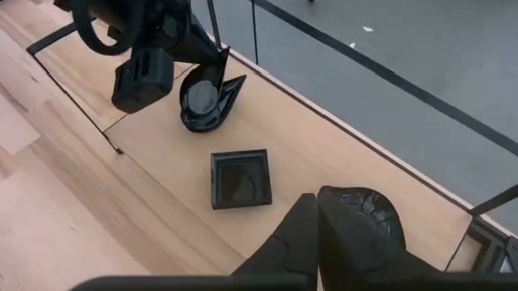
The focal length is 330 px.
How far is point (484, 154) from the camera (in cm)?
146.2
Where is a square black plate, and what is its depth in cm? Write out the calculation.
Position in the image: (241, 184)
Opposite edges: (212, 181), (269, 177)
Span in the image = sqrt((269 - 212)**2 + (181 - 177)**2) = 57 px
Actual span ~ 6.2 cm
Distance = focal length * actual span / span in the image = 330 * 6.2 / 57 = 35.9 cm
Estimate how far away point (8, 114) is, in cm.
45.7
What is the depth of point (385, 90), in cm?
161.7
